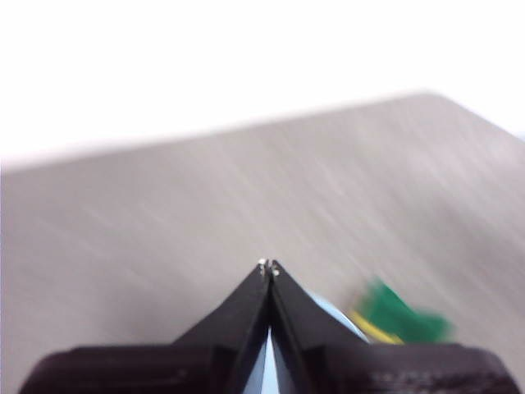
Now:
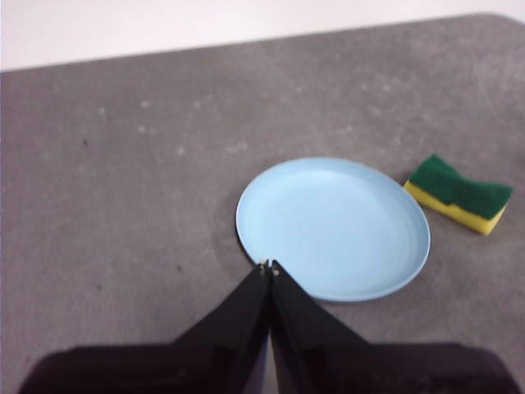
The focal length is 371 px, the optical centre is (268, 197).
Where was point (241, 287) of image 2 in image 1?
on the gripper
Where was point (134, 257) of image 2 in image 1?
out of view
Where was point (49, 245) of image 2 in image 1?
out of view
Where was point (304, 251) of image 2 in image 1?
out of view
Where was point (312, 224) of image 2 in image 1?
hidden
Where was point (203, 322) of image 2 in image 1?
on the gripper
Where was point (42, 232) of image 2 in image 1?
out of view
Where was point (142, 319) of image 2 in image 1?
out of view
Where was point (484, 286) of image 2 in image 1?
out of view
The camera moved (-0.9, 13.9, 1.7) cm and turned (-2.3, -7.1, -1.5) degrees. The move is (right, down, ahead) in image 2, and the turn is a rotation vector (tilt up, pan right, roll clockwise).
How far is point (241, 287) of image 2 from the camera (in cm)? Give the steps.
In image 1: it moves with the camera, so can't triangulate
Estimated depth ≈ 10.7 cm
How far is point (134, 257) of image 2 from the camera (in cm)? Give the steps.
In image 1: out of view, so can't triangulate
Estimated depth ≈ 38.1 cm
